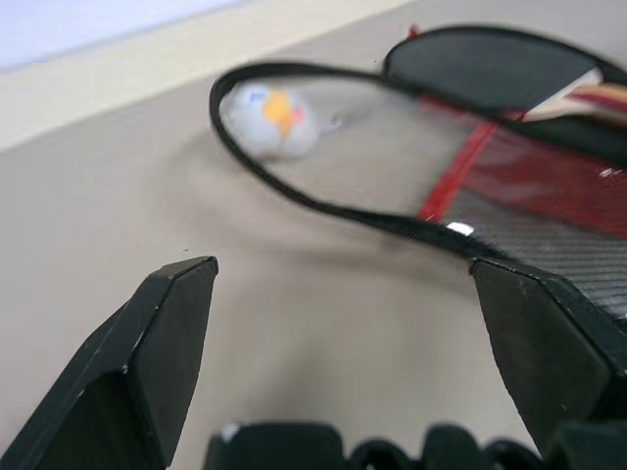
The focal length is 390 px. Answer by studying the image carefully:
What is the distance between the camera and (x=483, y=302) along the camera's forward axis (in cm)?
9.9

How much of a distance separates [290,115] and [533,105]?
7.23 inches

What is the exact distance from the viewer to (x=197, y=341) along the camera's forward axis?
0.086 m

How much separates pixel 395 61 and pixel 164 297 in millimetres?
326

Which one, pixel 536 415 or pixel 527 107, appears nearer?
pixel 536 415

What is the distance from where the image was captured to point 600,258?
187 mm

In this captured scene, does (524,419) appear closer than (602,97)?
Yes

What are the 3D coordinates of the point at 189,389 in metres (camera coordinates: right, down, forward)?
(-0.026, 0.031, 0.080)

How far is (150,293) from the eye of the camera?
0.072 meters

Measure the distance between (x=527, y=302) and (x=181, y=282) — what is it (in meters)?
0.070

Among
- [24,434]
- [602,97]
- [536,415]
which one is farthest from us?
[602,97]

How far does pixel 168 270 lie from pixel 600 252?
0.204 meters

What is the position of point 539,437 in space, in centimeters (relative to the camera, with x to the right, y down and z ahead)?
(4.3, 3.8, 7.2)

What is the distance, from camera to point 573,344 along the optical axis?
0.212ft

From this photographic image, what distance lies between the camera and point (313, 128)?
0.799 feet

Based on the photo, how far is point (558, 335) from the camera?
0.068 meters

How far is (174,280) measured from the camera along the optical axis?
0.076 m

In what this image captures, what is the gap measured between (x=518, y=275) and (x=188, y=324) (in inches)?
2.79

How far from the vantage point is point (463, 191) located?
21.0 cm

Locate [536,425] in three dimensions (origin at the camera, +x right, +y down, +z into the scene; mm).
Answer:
(43, 36, 73)

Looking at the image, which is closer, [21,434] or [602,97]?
[21,434]

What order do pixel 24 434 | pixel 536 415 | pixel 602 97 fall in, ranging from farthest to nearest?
1. pixel 602 97
2. pixel 536 415
3. pixel 24 434

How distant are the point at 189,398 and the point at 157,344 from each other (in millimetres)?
21
